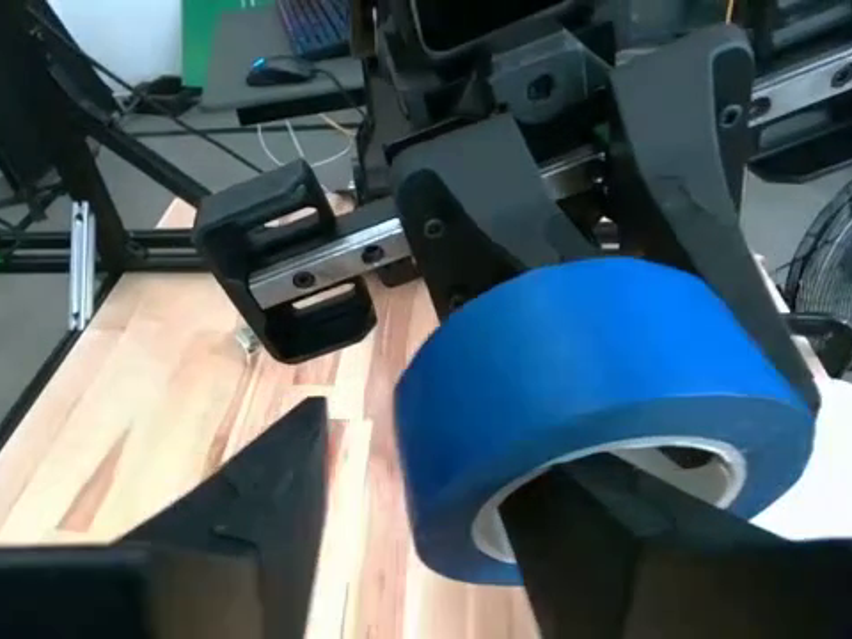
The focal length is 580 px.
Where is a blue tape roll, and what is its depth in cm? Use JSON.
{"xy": [600, 357], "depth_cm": 7.4}
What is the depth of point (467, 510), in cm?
8.3
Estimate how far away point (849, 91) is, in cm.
15.0
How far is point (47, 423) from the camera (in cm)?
57.5
